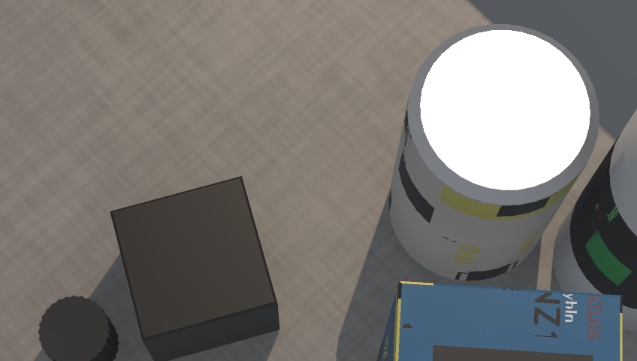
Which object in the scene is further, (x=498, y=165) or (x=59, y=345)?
(x=59, y=345)

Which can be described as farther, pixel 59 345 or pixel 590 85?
pixel 59 345

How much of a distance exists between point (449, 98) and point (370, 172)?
0.12 metres

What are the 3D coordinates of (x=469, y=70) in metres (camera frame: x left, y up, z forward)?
(-0.052, 0.038, 0.488)

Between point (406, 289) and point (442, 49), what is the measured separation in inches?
4.36

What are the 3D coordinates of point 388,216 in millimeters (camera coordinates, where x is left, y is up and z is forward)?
(-30, -15, 599)

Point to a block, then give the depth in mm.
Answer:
[196,270], 538 mm

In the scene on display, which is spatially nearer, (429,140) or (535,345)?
(535,345)

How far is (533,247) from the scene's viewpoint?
0.59 metres

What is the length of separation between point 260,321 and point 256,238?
36 millimetres

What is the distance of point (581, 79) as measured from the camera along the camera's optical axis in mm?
487

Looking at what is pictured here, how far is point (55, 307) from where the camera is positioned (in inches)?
21.86

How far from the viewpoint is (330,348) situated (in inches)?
22.93

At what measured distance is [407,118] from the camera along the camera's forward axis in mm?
489

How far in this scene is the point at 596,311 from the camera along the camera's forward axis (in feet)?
1.35

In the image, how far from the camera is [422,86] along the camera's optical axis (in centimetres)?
48.6

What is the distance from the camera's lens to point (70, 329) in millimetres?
553

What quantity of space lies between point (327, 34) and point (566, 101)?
16.4 cm
